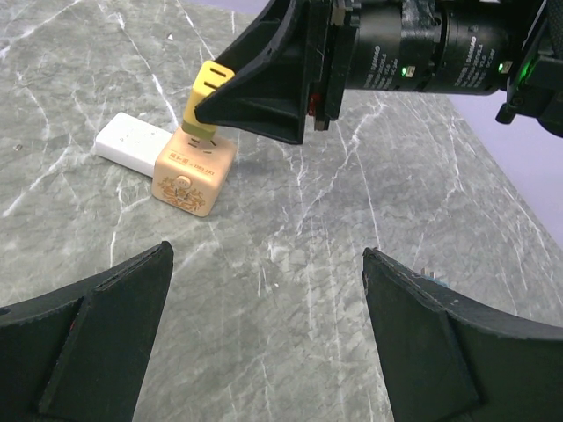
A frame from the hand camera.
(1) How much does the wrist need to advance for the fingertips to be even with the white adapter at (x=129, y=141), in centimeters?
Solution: about 16.5 cm
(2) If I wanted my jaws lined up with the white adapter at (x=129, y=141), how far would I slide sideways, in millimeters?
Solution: left by 133 mm
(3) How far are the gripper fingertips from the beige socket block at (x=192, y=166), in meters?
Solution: about 0.165 m
